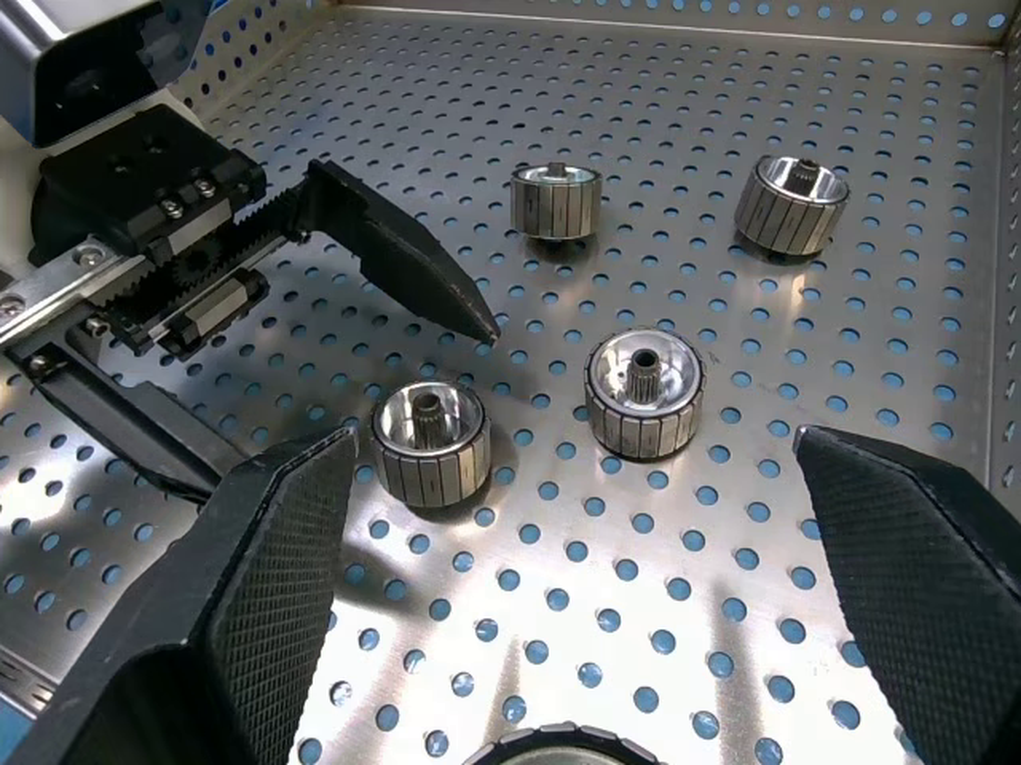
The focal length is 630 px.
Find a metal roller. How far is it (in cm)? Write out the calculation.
Position in the image: (792, 203)
Opposite edges: (746, 185), (835, 226)
Apparent size = sqrt((835 - 746)^2 + (226 - 185)^2) = 98 px
Real size: about 3.5 cm
Depth = focal length * real size / apparent size = 630 * 3.5 / 98 = 22.5 cm
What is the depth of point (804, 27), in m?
0.335
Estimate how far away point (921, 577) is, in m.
0.071
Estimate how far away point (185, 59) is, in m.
0.145
